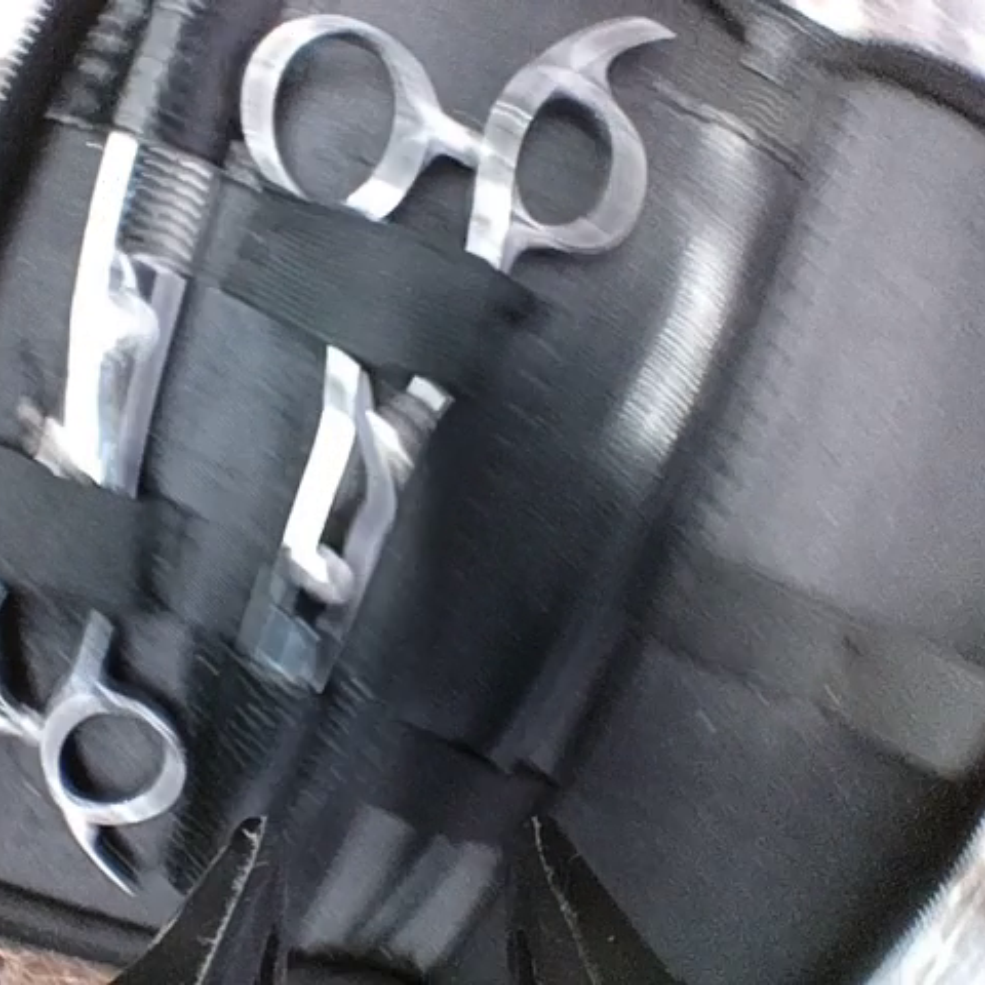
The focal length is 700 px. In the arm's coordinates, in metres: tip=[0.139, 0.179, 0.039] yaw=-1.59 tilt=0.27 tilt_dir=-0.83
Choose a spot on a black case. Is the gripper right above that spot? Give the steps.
Black case: pixel (723, 624)
Going straight down, the gripper lands at: (373, 768)
Offset right in the image ≈ 0.062 m
Offset up in the image ≈ 0.022 m
Image right, in the arm's axes = (cos(yaw), sin(yaw)) = (cos(-1.59), sin(-1.59)) = (-0.019, -1.000)
Image up, in the arm's axes = (-sin(yaw), cos(yaw)) = (1.000, -0.019)
Move = offset right × image right + offset up × image up = 0.062 × (-0.019, -1.000) + 0.022 × (1.000, -0.019) = (0.021, -0.062) m
New position = tip + move = (0.139, 0.179) + (0.021, -0.062) = (0.160, 0.117) m
Distance to move = √(0.021² + (-0.062)²) = 0.065 m
Lined up (within 0.02 m)? 0.065 ≥ 0.02, so no
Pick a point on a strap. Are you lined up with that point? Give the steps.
Strap: pixel (52, 534)
Going straight down, the gripper lands at: (373, 768)
Offset right in the image ≈ -0.047 m
Offset up in the image ≈ 0.045 m
Image right, in the arm's axes = (cos(yaw), sin(yaw)) = (cos(-1.59), sin(-1.59)) = (-0.019, -1.000)
Image up, in the arm's axes = (-sin(yaw), cos(yaw)) = (1.000, -0.019)
Move = offset right × image right + offset up × image up = -0.047 × (-0.019, -1.000) + 0.045 × (1.000, -0.019) = (0.046, 0.046) m
New position = tip + move = (0.139, 0.179) + (0.046, 0.046) = (0.185, 0.225) m
Distance to move = √(0.046² + 0.046²) = 0.065 m
Lined up (within 0.02 m)? 0.065 ≥ 0.02, so no
